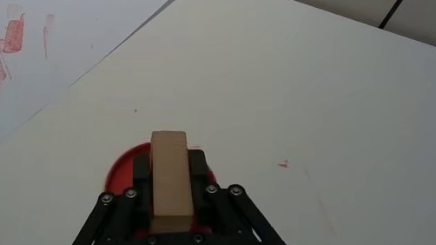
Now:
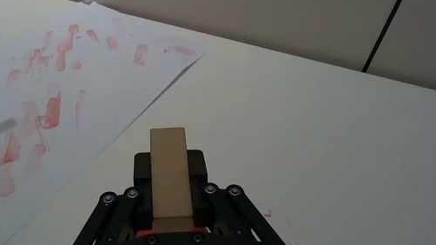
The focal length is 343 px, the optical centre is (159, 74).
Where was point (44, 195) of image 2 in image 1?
[2, 127]
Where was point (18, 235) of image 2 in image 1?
out of view
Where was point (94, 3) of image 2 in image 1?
out of view
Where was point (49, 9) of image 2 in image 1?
out of view
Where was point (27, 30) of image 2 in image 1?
out of view
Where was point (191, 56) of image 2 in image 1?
out of view
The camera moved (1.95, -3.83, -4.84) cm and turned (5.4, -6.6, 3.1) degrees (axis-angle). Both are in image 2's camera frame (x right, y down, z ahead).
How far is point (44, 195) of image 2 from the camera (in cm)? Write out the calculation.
In image 1: (2, 127)
Lens distortion: small
Corrected for the turn = (2, 127) rotated by (-5.4, 6.6, -3.1) degrees = (49, 165)
Disparity in y = 165 − 195 = -30 px
Pixels from centre = 165 − 74 = 91 px
Depth = (focal length × move down − pixels from centre × move ahead) / disparity = (343 × (-3.83) − 91 × (-4.84)) / (-30) = (-1313.69 − (-440.44)) / (-30) = -873.25 / (-30) = 29.1 cm
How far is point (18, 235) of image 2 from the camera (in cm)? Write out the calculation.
In image 1: out of view, so can't triangulate
Depth by eye ≈ 25.9 cm
